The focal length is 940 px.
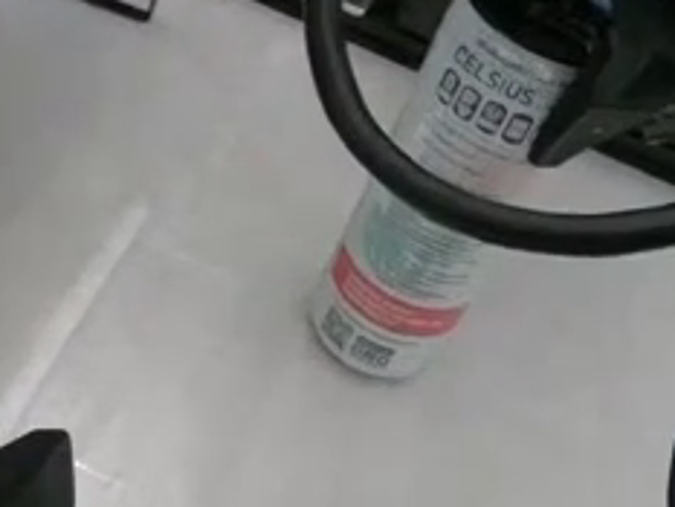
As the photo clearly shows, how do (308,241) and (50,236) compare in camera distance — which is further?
(308,241)

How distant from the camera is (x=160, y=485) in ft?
1.038

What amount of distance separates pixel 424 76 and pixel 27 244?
6.94 inches

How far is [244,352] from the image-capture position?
37.3 cm

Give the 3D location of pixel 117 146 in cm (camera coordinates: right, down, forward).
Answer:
(-10.4, -5.0, 43.6)

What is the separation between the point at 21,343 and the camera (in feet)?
1.109

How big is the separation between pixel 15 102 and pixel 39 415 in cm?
17.7

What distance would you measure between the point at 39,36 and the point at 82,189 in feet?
0.377

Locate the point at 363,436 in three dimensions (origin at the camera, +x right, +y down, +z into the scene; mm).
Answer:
(9, 71, 362)

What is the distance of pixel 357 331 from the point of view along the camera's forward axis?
36.6 cm

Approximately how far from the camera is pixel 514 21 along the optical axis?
0.277m

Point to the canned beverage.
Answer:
(380, 296)

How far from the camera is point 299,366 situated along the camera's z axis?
1.238 feet

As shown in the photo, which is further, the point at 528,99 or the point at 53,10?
the point at 53,10

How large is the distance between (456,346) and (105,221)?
16.2cm

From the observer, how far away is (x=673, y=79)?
264mm

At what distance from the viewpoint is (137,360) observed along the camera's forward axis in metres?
0.351

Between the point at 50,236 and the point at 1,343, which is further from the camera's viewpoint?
the point at 50,236
